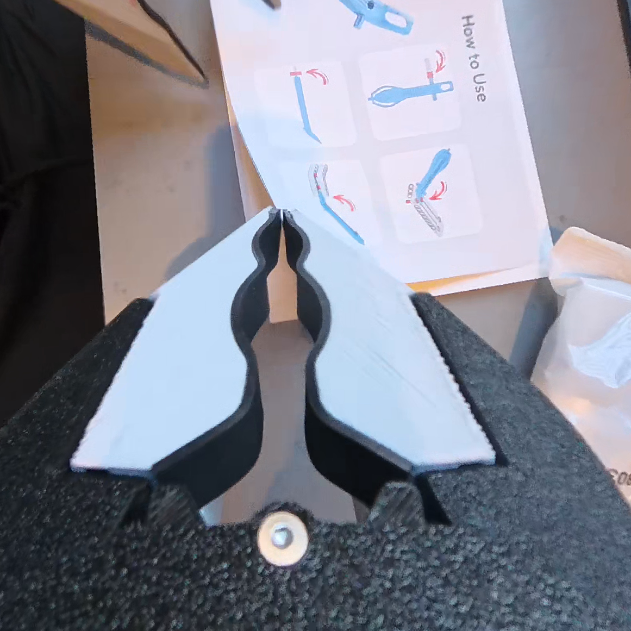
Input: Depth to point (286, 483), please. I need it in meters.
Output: 0.203 meters
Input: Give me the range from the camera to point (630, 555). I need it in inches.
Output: 2.4 inches
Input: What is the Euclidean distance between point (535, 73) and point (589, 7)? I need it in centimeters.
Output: 4.1 centimeters
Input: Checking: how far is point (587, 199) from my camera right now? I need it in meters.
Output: 0.203 meters
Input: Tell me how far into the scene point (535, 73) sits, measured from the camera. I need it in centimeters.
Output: 19.6 centimeters
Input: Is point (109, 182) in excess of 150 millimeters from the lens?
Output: Yes
